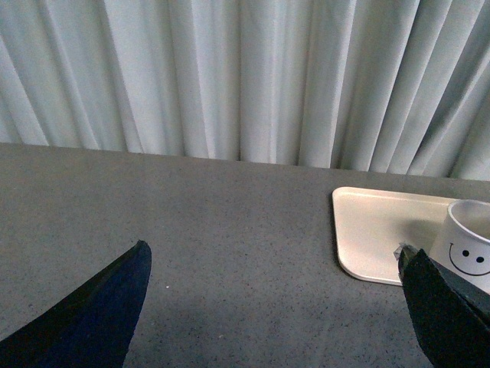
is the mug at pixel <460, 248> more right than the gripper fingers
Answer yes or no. yes
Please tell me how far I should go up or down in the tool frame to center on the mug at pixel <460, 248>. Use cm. 17.6 cm down
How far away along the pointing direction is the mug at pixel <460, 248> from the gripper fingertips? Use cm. approximately 20.2 cm
